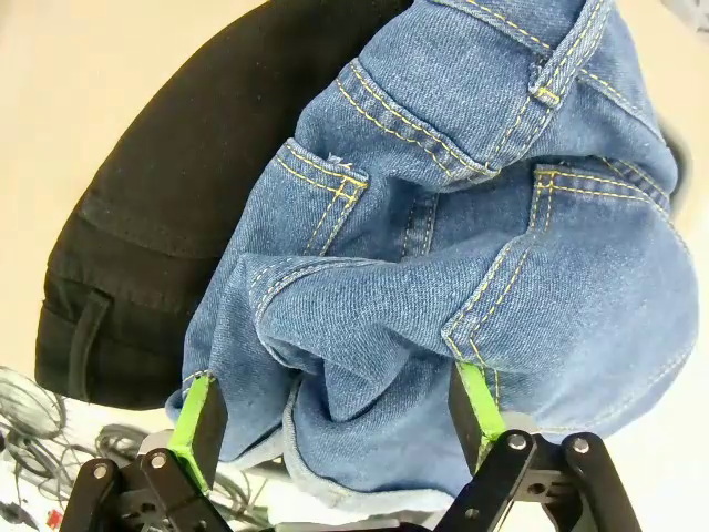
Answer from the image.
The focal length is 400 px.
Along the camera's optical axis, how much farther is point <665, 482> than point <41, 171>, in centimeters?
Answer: My estimate is 32.0 centimeters.
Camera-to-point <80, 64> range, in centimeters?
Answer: Roughly 23.4 centimeters.
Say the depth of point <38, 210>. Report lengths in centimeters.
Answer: Estimated at 28.9 centimeters.
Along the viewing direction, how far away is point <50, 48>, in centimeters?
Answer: Roughly 22.3 centimeters from the viewpoint.
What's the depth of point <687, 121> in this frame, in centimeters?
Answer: Roughly 25.5 centimeters.
